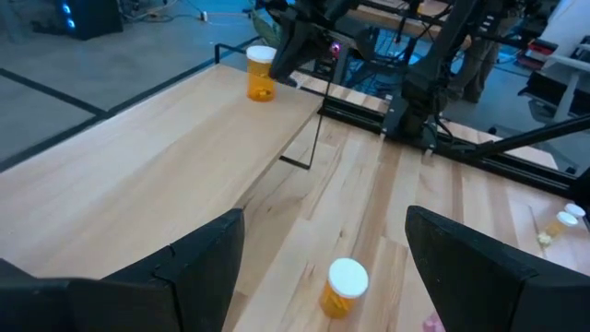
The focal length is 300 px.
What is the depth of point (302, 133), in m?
0.654
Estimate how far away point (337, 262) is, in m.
0.340
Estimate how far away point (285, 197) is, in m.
0.500
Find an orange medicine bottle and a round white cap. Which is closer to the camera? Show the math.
Orange medicine bottle: pixel (347, 284), depth ≈ 32.2 cm
Round white cap: pixel (566, 218), depth ≈ 47.2 cm
Comparison: 32.2 < 47.2
Closer: orange medicine bottle
